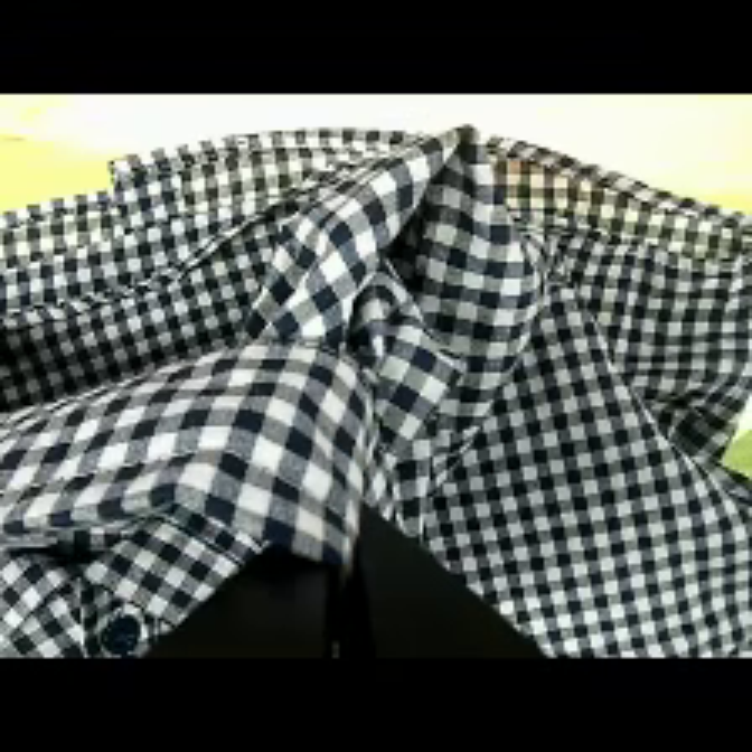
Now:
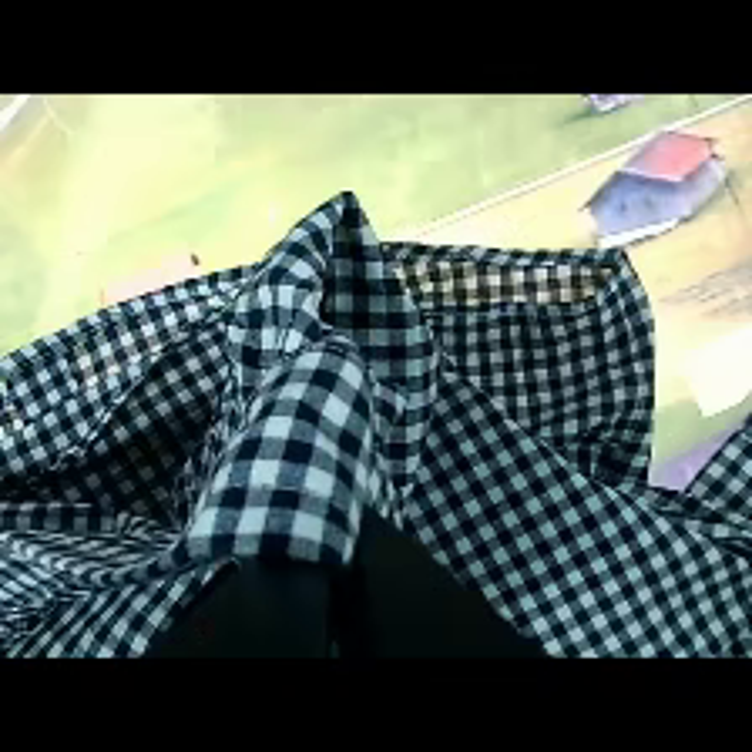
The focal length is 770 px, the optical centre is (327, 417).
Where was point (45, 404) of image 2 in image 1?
[149, 217]
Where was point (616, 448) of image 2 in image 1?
[700, 419]
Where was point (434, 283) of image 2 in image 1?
[570, 201]
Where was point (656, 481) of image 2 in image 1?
[728, 462]
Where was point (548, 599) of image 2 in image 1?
[594, 547]
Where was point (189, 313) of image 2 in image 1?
[315, 165]
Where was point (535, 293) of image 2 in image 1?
[669, 240]
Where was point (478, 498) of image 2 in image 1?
[559, 431]
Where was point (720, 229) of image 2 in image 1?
out of view
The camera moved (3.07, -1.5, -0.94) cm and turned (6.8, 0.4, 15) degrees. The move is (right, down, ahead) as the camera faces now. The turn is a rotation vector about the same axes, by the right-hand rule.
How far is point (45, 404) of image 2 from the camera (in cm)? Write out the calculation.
In image 1: (149, 217)
Lens distortion: small
Corrected for the turn = (149, 217) rotated by (-6.8, -0.4, -15) degrees = (114, 363)
Shift in x = 114 - 45 = 69 px
Pixels from centre = 114 - 327 = -213 px
Depth = (focal length · move right - pixels from centre · move ahead) / shift = (770 · 3.07 - (-213) · (-0.94)) / 69 = (2363.9 - 200.22) / 69 = 2163.68 / 69 = 31.4 cm
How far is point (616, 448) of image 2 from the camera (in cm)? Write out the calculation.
In image 1: (700, 419)
Lens distortion: small
Corrected for the turn = (700, 419) rotated by (-6.8, -0.4, -15) degrees = (693, 414)
Shift in x = 693 - 616 = 77 px
Pixels from centre = 693 - 327 = 366 px
Depth = (focal length · move right - pixels from centre · move ahead) / shift = (770 · 3.07 - 366 · (-0.94)) / 77 = (2363.9 - (-344.04)) / 77 = 2707.94 / 77 = 35.2 cm
